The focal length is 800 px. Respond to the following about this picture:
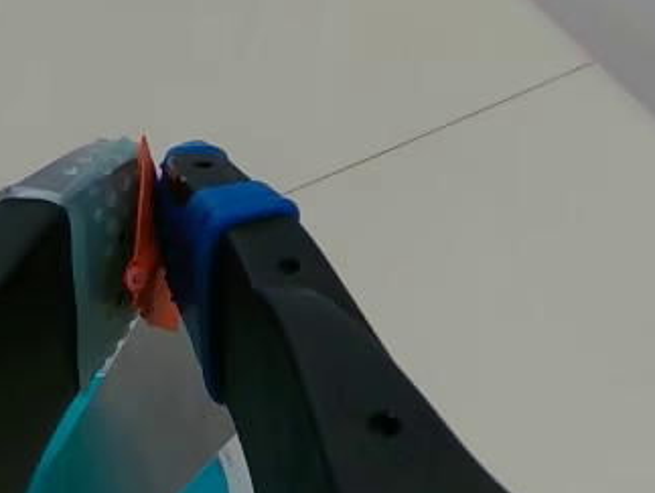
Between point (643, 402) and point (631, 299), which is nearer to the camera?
point (643, 402)

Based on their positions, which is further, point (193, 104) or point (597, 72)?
point (597, 72)

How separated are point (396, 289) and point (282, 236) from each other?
0.247 m

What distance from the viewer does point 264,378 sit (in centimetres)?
8.6

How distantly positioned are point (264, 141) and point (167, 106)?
0.047 metres

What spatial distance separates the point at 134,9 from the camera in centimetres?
37.8

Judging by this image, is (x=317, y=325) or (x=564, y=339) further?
(x=564, y=339)

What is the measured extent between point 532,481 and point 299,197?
143 mm

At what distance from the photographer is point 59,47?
13.74 inches

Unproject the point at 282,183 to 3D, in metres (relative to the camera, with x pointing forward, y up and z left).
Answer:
(0.350, 0.028, 0.020)

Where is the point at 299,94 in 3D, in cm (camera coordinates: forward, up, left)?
(38.4, 7.4, 1.4)

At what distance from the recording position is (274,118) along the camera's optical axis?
0.370m

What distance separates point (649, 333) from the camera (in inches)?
14.95

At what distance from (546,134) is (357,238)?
0.465 feet

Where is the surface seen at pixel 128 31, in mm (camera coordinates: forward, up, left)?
(368, 104, 96)

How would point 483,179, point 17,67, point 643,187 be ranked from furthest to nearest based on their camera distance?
point 643,187 → point 483,179 → point 17,67

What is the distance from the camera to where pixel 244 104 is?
368 millimetres

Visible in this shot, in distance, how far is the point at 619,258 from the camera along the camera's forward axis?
0.399m

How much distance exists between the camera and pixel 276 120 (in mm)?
369

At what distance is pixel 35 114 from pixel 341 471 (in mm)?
299

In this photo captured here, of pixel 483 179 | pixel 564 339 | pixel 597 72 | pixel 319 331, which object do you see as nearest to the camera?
pixel 319 331

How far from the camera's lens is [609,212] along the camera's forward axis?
0.415 m

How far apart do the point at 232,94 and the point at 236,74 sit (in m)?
0.014
